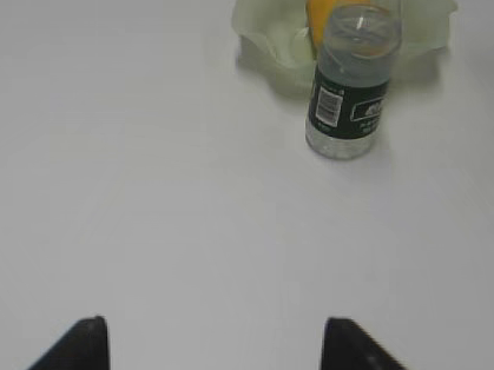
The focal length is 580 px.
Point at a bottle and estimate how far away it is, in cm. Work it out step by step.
Position in the image: (359, 51)
Edge pixels: (323, 38), (396, 58)
Size in the image = √((396 - 323)² + (58 - 38)²) = 76 px
Real size ≈ 5.4 cm
Depth = focal length × real size / size in the image = 580 × 5.4 / 76 = 41.2 cm
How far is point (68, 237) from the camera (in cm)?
43.5
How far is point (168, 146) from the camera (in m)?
0.50
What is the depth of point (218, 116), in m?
0.53
